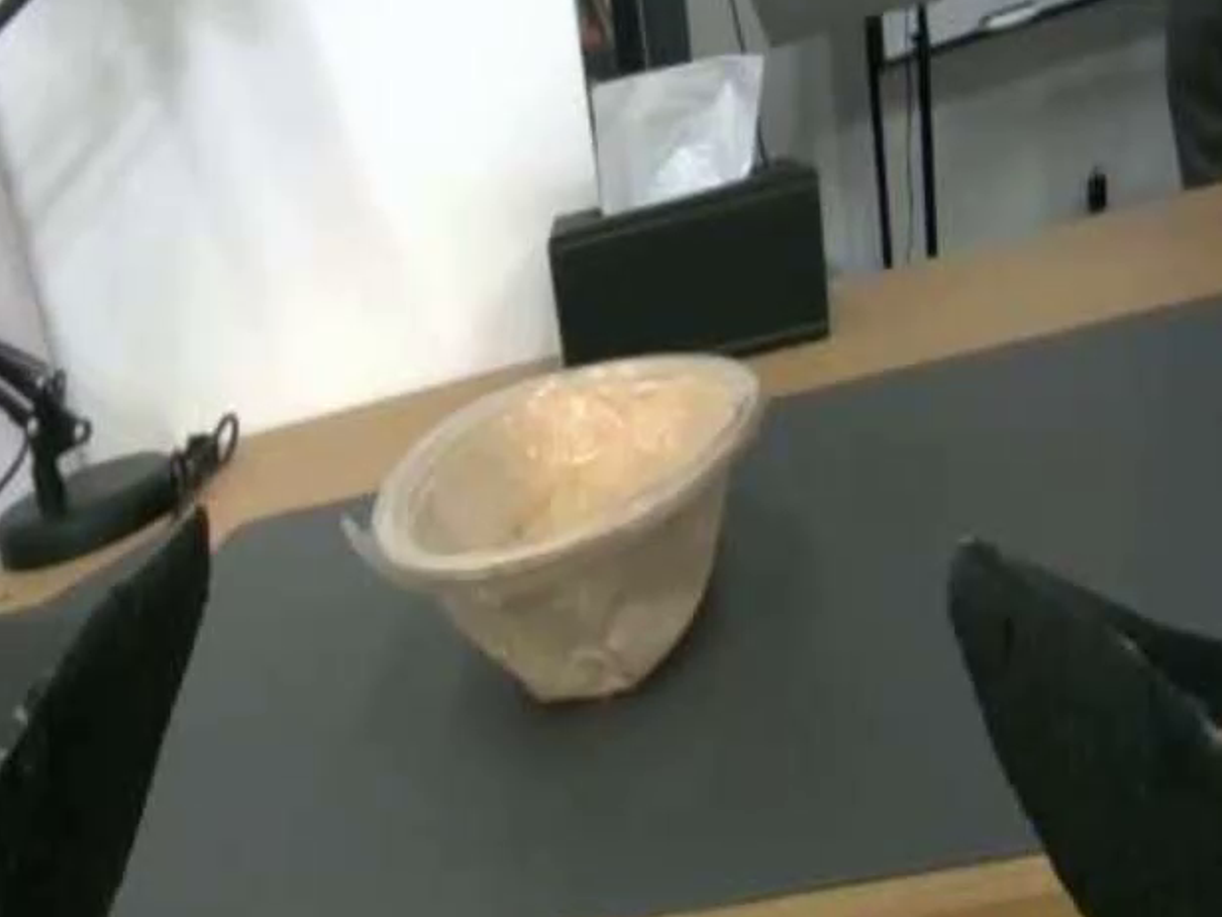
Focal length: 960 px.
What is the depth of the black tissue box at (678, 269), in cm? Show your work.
Real span ~ 19.3 cm
Edges: (555, 287), (823, 248)
Span in the image = sqrt((823 - 555)**2 + (287 - 248)**2) = 271 px
Depth = focal length * real span / span in the image = 960 * 19.3 / 271 = 68.4 cm
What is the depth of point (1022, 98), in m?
2.597
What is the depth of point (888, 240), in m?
2.649
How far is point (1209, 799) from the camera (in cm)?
8.0
